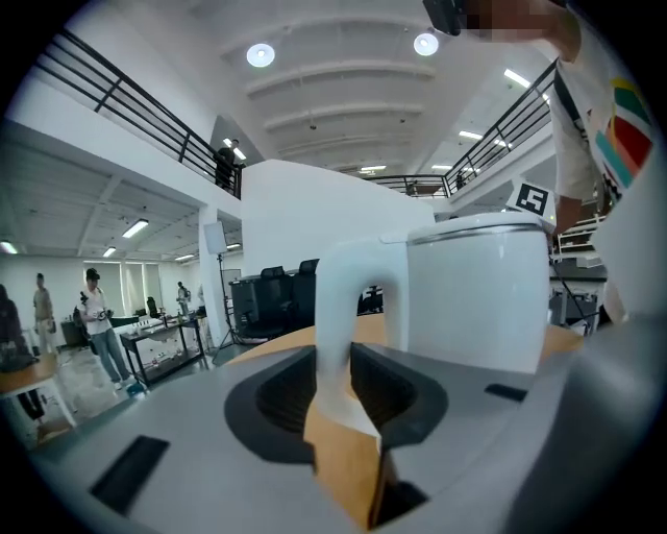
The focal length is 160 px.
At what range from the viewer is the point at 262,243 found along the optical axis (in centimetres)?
311.3

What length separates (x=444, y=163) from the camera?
6.08 metres

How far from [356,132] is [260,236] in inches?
227.25

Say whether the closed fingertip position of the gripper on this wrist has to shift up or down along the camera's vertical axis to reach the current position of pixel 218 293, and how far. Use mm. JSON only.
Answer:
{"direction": "down", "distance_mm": 377}

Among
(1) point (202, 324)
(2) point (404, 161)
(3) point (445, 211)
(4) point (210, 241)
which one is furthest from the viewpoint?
(2) point (404, 161)

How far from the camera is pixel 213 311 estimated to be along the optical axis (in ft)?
7.01

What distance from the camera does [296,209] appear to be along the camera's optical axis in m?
3.06

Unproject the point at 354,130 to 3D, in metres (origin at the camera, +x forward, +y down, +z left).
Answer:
(5.052, -5.432, -0.916)

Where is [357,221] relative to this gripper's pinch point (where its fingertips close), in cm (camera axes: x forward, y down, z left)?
(287.7, -95.5, -50.5)

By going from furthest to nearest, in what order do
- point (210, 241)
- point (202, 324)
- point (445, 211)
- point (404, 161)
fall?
point (404, 161), point (445, 211), point (202, 324), point (210, 241)

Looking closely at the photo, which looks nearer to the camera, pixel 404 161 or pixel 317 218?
pixel 317 218

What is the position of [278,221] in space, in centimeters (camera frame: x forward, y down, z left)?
(308.8, -95.0, 109.3)

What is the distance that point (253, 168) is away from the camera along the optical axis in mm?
3134

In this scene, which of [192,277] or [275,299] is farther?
[192,277]

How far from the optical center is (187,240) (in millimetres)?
3871

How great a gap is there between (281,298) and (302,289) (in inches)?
17.70

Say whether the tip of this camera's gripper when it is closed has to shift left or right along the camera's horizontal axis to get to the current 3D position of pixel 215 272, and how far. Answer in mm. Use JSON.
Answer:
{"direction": "left", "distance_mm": 1925}

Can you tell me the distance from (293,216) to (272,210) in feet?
1.63

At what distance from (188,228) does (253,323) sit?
11.417ft

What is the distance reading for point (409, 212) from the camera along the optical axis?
114.99 inches

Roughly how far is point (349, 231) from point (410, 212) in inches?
51.96

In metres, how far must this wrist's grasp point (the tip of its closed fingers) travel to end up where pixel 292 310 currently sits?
1.62

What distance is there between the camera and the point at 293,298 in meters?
1.95

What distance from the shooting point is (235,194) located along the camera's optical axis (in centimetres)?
321.9

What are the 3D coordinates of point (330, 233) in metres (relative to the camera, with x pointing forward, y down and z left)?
(3.022, -0.674, 0.018)

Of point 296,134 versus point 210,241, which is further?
point 296,134

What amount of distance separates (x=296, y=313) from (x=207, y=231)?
157.4cm
